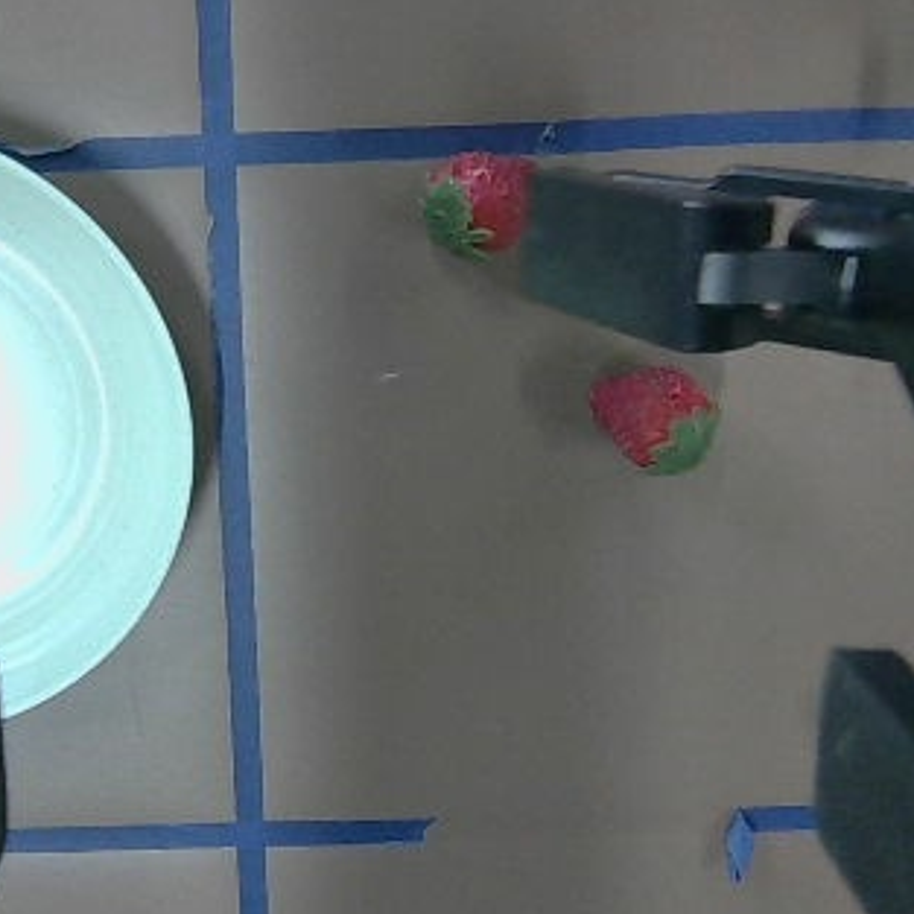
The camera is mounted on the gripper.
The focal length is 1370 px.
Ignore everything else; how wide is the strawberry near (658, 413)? about 0.034 metres
